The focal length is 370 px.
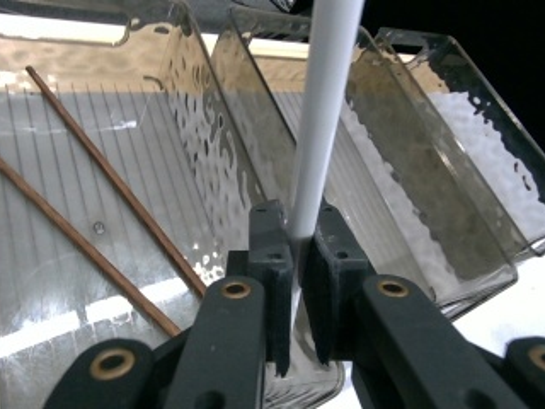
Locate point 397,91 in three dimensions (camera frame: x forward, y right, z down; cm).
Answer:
(34.1, 11.4, -10.4)

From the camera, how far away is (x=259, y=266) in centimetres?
7.9

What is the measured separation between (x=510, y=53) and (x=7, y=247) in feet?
3.846

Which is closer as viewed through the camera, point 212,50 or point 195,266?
point 195,266

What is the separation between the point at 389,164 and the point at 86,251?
273mm

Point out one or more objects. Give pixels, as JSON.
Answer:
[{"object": "white chopstick", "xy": [324, 120]}]

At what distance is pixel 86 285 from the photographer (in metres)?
0.207

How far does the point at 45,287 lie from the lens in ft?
0.648

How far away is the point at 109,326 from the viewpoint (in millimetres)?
204

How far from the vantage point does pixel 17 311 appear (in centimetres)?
18.7

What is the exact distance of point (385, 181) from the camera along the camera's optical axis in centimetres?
36.5

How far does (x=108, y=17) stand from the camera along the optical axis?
0.810 ft

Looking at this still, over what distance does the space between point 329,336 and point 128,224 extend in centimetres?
18.9

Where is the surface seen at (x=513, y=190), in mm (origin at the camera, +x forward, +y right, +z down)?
(446, 286, -17)

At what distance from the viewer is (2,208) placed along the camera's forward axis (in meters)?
0.206

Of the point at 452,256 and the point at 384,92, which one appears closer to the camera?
the point at 452,256

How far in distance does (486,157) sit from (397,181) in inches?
7.31

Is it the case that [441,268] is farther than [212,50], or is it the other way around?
[441,268]
